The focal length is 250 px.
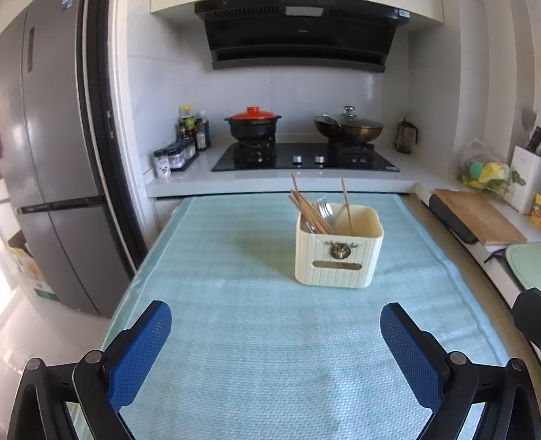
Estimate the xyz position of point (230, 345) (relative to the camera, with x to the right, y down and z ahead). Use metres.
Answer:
(-0.066, 0.204, 0.369)

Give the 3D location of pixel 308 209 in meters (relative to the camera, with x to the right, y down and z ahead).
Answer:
(0.077, -0.021, 0.507)

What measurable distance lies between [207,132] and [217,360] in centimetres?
115.5

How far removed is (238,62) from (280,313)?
1131mm

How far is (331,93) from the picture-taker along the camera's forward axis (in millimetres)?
1183

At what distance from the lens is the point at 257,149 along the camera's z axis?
1036 mm

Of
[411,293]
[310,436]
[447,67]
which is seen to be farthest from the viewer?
[447,67]

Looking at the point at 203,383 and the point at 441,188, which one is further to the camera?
the point at 441,188

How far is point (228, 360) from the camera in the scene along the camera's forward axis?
0.344 meters

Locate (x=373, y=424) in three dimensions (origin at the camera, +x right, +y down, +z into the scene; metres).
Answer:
(0.138, 0.274, 0.232)

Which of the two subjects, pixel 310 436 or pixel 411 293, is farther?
pixel 411 293

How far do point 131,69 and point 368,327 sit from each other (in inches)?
39.74

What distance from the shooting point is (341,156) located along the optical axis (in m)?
1.005

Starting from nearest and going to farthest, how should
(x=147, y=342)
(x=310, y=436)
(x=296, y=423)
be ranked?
(x=147, y=342)
(x=310, y=436)
(x=296, y=423)

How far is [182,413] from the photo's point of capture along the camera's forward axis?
25.7cm

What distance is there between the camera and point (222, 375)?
32.0cm

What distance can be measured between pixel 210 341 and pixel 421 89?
1.378 metres

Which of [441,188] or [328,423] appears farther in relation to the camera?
[441,188]

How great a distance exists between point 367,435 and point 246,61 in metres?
1.352

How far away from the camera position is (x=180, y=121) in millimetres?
1130

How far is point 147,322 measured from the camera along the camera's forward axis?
87 millimetres

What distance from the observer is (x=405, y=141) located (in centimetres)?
116.4

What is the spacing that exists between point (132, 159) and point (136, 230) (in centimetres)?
27.6
